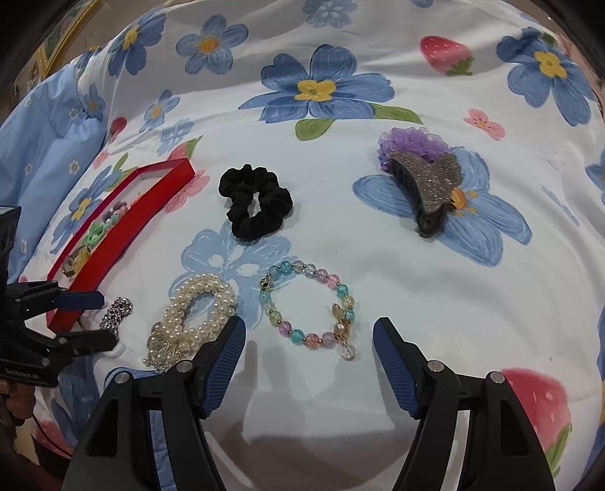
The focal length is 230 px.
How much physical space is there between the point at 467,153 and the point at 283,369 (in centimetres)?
29.2

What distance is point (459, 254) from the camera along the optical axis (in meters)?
0.14

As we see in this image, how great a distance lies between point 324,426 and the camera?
0.10 meters

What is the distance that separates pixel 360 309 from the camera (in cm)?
14.0

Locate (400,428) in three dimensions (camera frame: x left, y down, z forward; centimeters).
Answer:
(-4.8, 8.8, 9.0)

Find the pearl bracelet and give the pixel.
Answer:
(200, 306)

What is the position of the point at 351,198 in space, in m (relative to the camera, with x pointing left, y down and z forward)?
(-0.039, -0.054, 0.196)

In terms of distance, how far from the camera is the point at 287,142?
27.1 cm

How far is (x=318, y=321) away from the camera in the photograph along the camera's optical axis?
0.14m

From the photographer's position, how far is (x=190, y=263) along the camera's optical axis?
0.618 ft

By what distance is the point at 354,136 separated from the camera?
0.854 ft

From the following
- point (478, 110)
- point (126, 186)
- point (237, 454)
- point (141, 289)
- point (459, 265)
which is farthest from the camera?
point (126, 186)

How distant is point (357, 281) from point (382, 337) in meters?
0.05

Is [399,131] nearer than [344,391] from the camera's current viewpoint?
No

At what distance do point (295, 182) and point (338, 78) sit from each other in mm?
311

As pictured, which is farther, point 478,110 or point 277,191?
point 478,110

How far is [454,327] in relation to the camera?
120 millimetres

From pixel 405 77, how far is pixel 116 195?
0.61 meters
